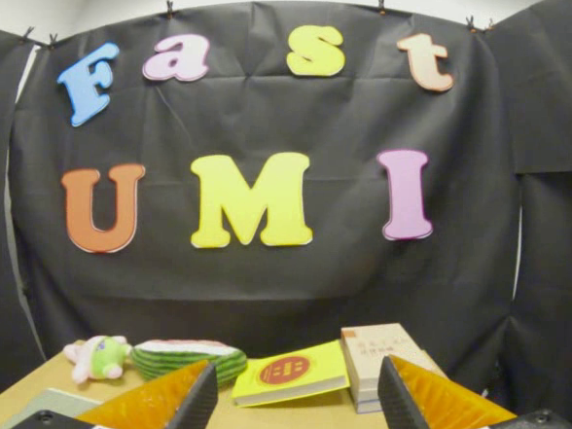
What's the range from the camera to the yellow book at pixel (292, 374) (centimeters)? Roughly 63.6 cm.
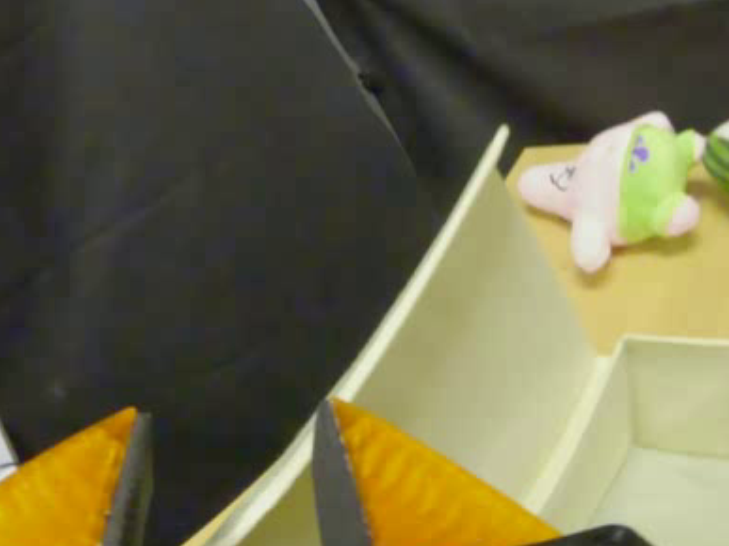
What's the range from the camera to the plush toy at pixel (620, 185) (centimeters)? Roughly 63.6 cm.
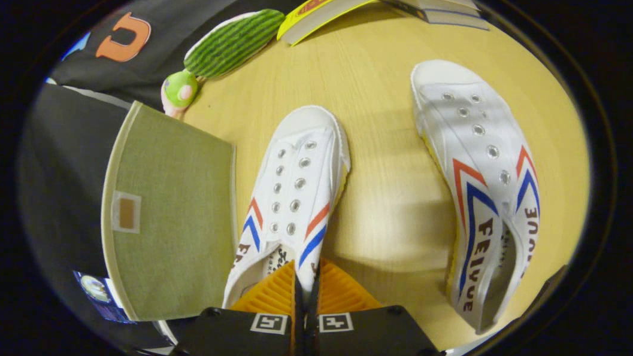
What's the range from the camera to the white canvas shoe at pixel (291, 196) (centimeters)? Roughly 14.7 cm.
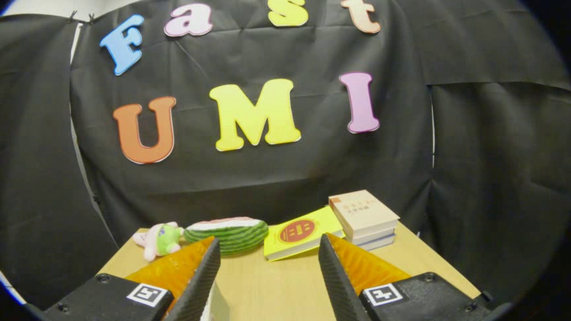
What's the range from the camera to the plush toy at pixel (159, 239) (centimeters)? Roughly 62.8 cm.
